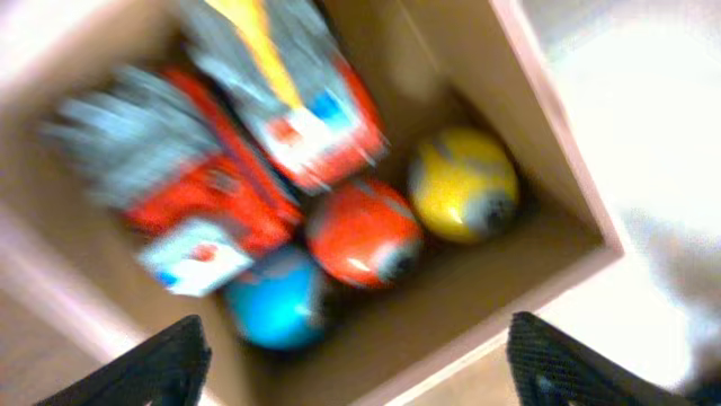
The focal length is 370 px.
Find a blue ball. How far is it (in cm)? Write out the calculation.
Position in the image: (274, 294)
Edges: (237, 325), (326, 281)
Size in pixels = √((326 − 237)² + (325 − 281)²) = 99 px
Real size ≈ 5.1 cm
Depth = focal length × real size ÷ size in pixels = 370 × 5.1 ÷ 99 = 19.1 cm
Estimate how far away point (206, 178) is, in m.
0.157
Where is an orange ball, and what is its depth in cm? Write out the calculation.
Position in the image: (364, 232)
Edges: (331, 193), (398, 276)
Size in pixels = √((398 − 331)² + (276 − 193)²) = 107 px
Real size ≈ 5.6 cm
Depth = focal length × real size ÷ size in pixels = 370 × 5.6 ÷ 107 = 19.4 cm
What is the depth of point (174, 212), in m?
0.151
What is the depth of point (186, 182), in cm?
15.4
